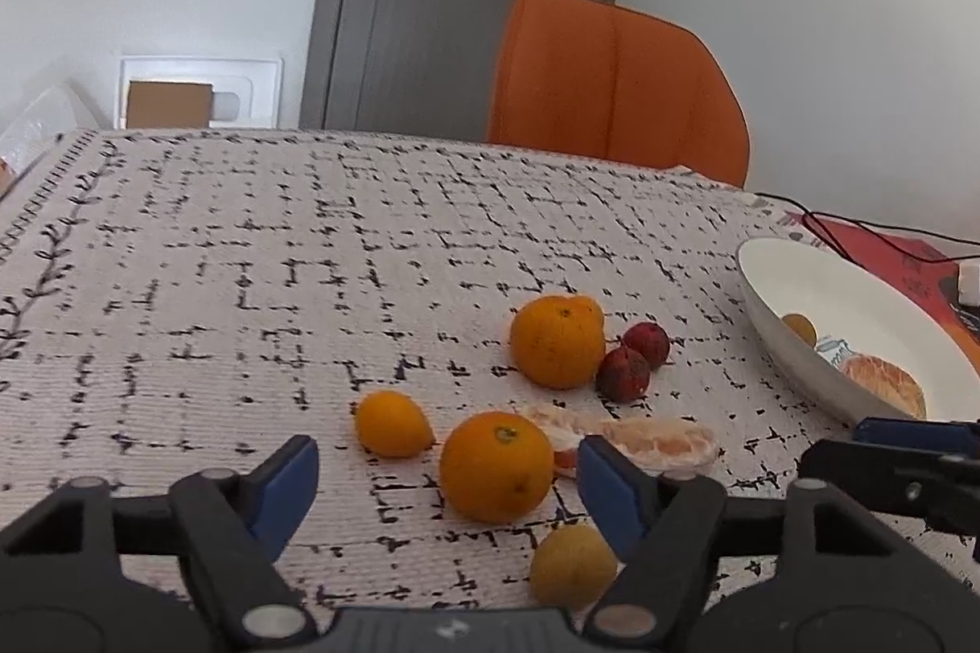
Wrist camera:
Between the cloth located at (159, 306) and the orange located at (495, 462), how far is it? Around 168 mm.
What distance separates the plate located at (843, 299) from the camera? Around 384 mm.
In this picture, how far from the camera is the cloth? Around 250 mm.
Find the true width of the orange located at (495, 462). Around 37 mm.
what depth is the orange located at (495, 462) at Around 183 mm.
